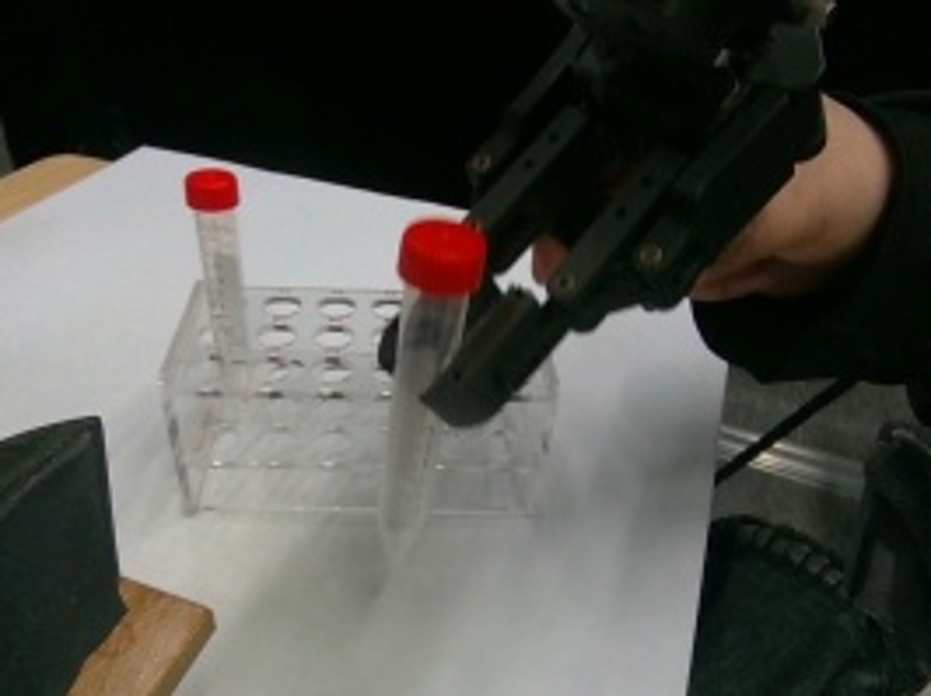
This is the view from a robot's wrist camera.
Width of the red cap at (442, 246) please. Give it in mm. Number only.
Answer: 20
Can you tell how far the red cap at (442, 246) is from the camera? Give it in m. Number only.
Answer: 0.18
